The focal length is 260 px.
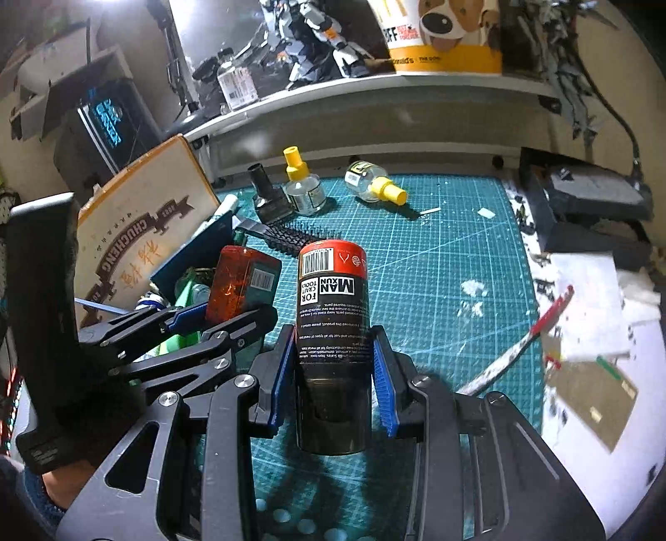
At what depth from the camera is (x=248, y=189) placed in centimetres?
43.7

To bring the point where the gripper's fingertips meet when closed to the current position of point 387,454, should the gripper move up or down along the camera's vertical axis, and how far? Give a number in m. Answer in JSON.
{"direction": "down", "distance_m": 0.078}

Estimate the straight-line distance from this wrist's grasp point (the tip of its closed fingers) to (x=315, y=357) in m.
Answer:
0.03

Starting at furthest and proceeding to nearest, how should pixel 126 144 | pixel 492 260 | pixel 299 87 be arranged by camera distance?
pixel 126 144
pixel 299 87
pixel 492 260

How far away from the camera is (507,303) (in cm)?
17.0

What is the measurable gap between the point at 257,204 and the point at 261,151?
0.663ft

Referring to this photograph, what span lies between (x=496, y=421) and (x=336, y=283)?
79 mm

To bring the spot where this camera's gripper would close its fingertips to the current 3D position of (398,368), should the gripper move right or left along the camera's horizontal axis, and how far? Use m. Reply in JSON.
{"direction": "right", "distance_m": 0.023}

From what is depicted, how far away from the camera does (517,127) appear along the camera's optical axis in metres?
0.27

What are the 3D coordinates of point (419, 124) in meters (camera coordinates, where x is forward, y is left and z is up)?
(0.325, -0.132, 0.215)

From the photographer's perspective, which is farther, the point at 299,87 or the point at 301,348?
the point at 299,87

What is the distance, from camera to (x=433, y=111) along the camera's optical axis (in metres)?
0.31

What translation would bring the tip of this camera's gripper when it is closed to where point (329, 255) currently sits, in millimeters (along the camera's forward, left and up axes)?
(-20, 2, 42)

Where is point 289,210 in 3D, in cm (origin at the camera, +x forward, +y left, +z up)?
(32.4, 5.4, 7.4)

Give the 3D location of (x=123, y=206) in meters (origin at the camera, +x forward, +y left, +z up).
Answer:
(0.241, 0.263, 0.079)

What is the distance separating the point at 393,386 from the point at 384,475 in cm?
9.8

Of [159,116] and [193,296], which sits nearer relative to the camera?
[193,296]

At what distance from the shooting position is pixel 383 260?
0.779 feet

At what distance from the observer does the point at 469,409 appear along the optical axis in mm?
65

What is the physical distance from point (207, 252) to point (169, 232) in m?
0.11

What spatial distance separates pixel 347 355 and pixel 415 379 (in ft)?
0.10

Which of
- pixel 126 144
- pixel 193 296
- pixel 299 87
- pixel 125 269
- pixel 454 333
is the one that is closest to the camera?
pixel 454 333

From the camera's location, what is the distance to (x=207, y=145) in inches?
17.94

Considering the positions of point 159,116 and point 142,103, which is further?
point 159,116

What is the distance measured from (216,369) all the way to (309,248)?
0.221 ft

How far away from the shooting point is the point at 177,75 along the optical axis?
34.0 cm

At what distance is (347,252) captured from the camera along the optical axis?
0.11 meters
